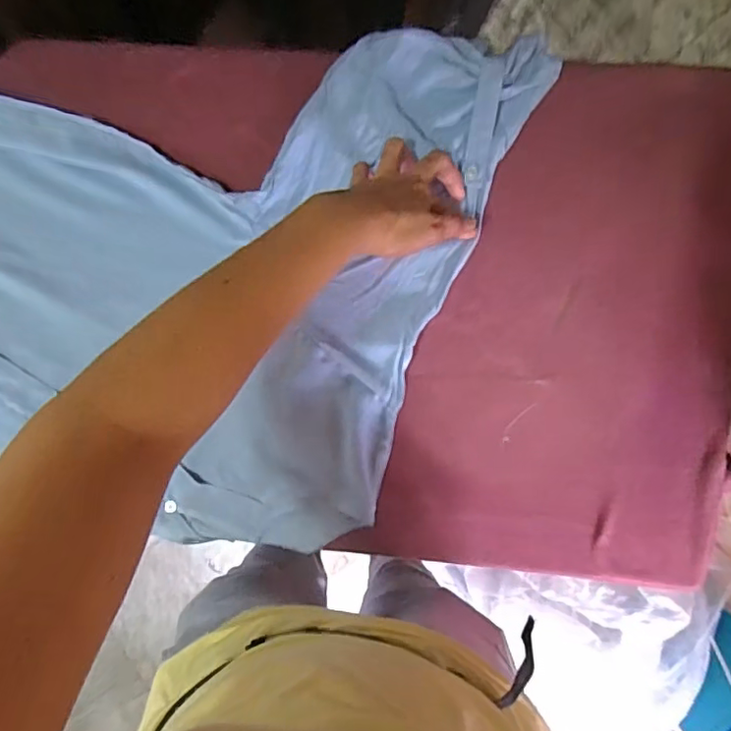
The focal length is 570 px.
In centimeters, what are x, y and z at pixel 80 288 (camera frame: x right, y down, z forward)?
(-27.8, -7.5, 53.5)

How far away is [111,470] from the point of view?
0.834 feet

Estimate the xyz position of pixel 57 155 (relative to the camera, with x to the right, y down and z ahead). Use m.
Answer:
(-0.285, -0.194, 0.514)

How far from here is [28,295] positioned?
528 mm

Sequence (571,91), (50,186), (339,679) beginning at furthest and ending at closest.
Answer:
(571,91) → (50,186) → (339,679)

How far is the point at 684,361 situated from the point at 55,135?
1.991 ft

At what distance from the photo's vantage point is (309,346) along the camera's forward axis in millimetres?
532

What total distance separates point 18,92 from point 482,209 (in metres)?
0.437

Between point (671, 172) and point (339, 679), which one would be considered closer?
point (339, 679)

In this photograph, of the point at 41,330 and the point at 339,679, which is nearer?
the point at 339,679

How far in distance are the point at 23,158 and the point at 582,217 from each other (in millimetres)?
511

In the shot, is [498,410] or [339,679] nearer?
[339,679]

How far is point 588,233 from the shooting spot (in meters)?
0.537

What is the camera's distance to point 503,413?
55.0 cm

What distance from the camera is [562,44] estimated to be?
0.908 m

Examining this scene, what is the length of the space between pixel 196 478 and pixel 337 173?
316mm

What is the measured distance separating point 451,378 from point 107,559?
0.365 m

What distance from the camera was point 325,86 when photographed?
0.525 meters

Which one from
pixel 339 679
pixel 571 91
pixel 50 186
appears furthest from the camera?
pixel 571 91

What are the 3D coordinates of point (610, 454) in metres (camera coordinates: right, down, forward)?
(0.223, 0.084, 0.554)

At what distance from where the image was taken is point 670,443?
55.3 centimetres

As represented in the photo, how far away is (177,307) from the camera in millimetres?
319

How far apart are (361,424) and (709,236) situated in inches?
13.39
